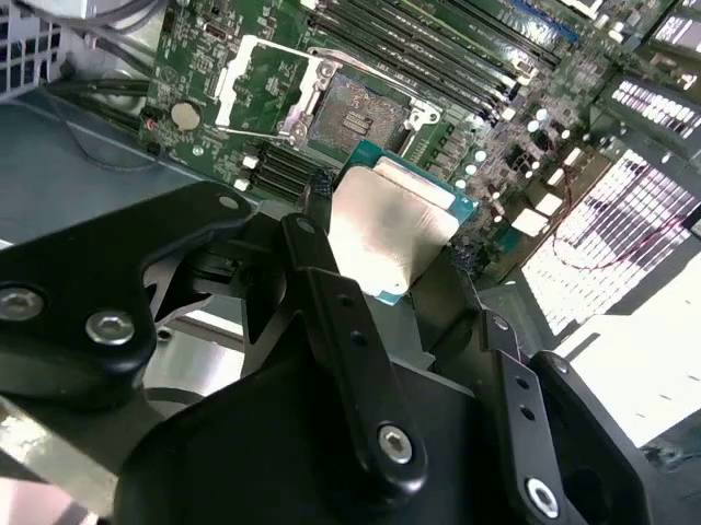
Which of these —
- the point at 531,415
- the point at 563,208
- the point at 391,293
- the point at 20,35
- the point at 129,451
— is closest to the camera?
the point at 129,451

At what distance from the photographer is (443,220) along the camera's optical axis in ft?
0.470

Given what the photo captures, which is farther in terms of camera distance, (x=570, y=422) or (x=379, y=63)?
(x=379, y=63)

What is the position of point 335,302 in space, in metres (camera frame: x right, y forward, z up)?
(-0.002, 0.084, -0.008)

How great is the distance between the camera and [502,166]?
0.333 metres

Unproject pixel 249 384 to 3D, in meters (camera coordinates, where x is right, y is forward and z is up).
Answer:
(-0.016, 0.068, -0.019)

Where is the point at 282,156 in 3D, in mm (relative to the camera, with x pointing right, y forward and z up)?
(-50, 329, 78)

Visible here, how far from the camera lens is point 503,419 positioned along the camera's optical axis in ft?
0.260

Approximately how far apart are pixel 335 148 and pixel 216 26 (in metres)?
0.111

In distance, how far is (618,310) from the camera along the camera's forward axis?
0.237 metres

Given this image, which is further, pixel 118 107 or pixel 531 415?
pixel 118 107

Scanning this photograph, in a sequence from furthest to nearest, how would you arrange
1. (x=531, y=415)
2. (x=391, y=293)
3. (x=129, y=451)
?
(x=391, y=293), (x=531, y=415), (x=129, y=451)

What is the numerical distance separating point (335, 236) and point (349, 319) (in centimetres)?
6.9

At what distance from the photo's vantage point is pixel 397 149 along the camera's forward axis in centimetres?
32.5

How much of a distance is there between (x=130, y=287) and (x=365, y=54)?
0.263m

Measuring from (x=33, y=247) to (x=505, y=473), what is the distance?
0.269ft

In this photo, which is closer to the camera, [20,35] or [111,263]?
[111,263]

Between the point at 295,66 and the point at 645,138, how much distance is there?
0.227 meters

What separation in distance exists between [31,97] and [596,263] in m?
0.403

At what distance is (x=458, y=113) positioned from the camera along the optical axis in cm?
31.0

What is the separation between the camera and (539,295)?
31.1 cm

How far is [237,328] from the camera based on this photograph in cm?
23.1

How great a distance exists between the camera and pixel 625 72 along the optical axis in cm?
27.9
